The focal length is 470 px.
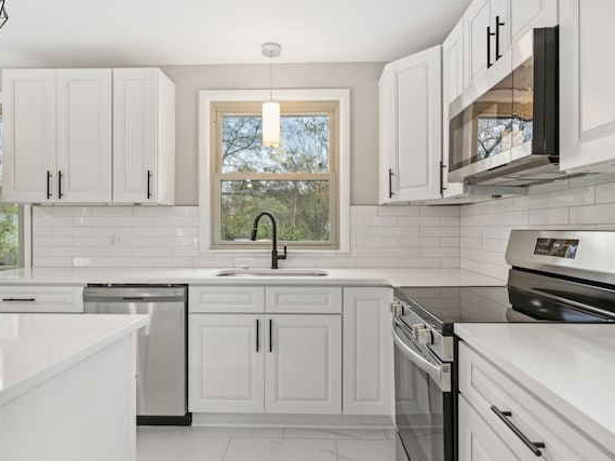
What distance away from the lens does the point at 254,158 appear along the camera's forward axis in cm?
350

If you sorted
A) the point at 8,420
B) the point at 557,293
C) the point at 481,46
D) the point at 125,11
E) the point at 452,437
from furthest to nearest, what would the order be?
1. the point at 125,11
2. the point at 481,46
3. the point at 557,293
4. the point at 452,437
5. the point at 8,420

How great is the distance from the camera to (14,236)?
139 inches

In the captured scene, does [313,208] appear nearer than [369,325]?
No

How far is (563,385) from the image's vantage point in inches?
34.2

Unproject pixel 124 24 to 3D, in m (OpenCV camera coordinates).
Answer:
(-1.08, -1.23, 2.77)

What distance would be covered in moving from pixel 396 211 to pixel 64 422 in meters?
2.60

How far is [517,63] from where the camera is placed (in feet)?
4.95

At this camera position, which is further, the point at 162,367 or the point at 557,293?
the point at 162,367

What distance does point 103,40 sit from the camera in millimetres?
2996

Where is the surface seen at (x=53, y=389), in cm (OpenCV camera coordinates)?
(-60, 37, 110)

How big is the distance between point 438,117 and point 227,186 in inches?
63.0

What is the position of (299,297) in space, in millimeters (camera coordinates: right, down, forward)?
(-44, 389, 2713)

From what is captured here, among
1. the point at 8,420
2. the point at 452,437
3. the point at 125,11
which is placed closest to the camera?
the point at 8,420

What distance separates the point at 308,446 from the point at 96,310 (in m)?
1.44

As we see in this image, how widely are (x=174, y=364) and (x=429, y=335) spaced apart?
1.71m

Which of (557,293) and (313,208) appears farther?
(313,208)

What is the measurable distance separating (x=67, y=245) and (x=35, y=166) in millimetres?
628

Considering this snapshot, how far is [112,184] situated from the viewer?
9.99 ft

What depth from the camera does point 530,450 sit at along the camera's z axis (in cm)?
96

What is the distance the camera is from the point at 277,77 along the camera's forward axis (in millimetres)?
3387

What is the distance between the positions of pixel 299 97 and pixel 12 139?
194 centimetres

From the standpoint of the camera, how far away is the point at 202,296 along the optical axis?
2.73 meters
